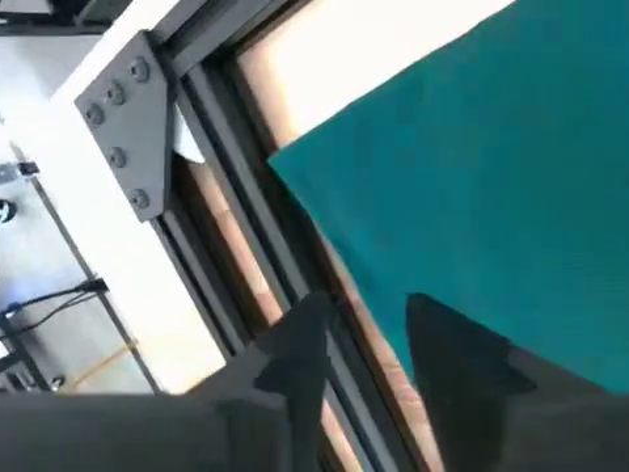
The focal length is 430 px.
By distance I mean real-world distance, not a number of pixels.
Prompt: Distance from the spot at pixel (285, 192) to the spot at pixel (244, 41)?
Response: 6.2 cm

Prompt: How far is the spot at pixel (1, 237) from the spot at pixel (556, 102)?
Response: 259.2 cm

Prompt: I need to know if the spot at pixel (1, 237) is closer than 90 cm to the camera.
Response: no

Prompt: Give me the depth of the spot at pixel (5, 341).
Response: 233.5 cm

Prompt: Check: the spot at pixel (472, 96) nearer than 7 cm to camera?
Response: no

